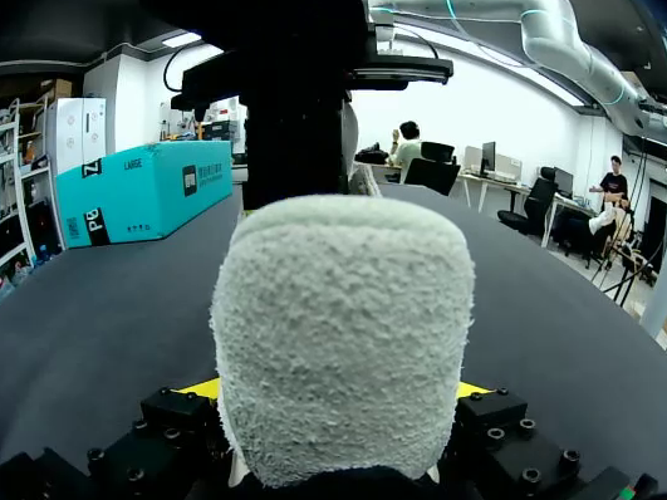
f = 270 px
I'd like the distance from the camera to the surface at (498, 160). Measure in m. Number only.
3.09

Based on this photo, what's the distance between the surface at (535, 116) and the surface at (555, 215) (m)? Number only.
1.58

Guess how far the surface at (531, 168) is from the lens. Measure in m. Number only.
3.13

